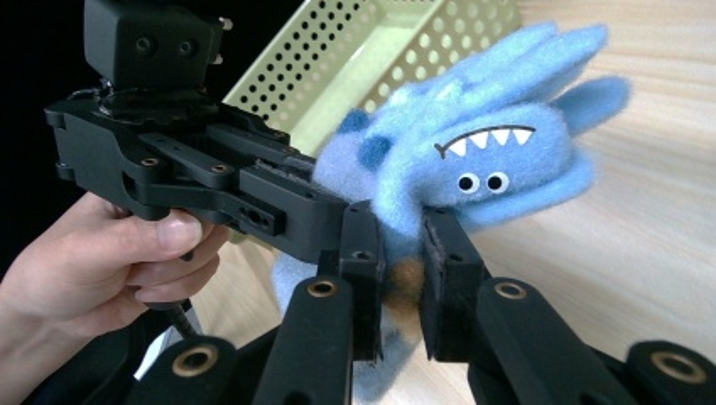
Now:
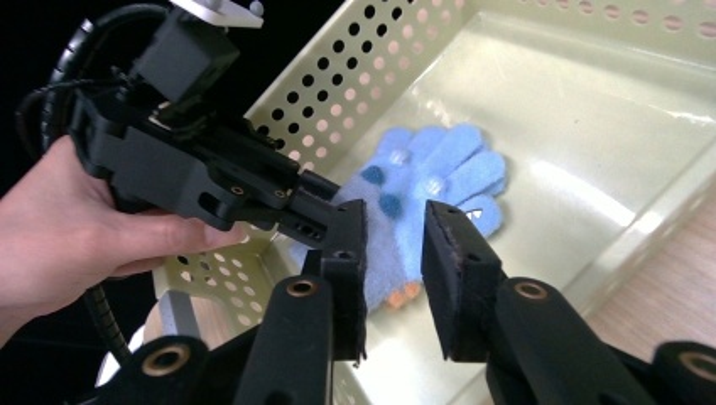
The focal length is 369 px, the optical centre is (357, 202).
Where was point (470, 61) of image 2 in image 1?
[380, 42]
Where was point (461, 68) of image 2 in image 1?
[376, 47]
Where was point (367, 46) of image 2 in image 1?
[315, 36]
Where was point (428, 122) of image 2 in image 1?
[356, 79]
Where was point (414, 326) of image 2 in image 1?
hidden
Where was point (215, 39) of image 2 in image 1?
moved
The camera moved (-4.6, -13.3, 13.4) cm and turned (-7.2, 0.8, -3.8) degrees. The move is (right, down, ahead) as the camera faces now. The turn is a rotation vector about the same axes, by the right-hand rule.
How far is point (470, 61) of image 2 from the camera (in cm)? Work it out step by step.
Same point in image 1: (380, 42)
Lens distortion: small
Without the rotation = (380, 42) rotated by (7.2, -0.8, 3.8) degrees = (389, -14)
Shift in x = 389 - 470 = -81 px
Pixels from centre = 389 - 357 = 32 px
Depth = (focal length * move right - pixels from centre * move ahead) / shift = (369 * (-4.6) - 32 * 13.4) / (-81) = (-1697.4 - 428.8) / (-81) = -2126.2 / (-81) = 26.2 cm
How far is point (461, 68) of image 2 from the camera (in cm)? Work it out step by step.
Same point in image 1: (376, 47)
Lens distortion: small
Without the rotation = (376, 47) rotated by (7.2, -0.8, 3.8) degrees = (384, -9)
Shift in x = 384 - 461 = -77 px
Pixels from centre = 384 - 357 = 27 px
Depth = (focal length * move right - pixels from centre * move ahead) / shift = (369 * (-4.6) - 27 * 13.4) / (-77) = (-1697.4 - 361.8) / (-77) = -2059.2 / (-77) = 26.7 cm
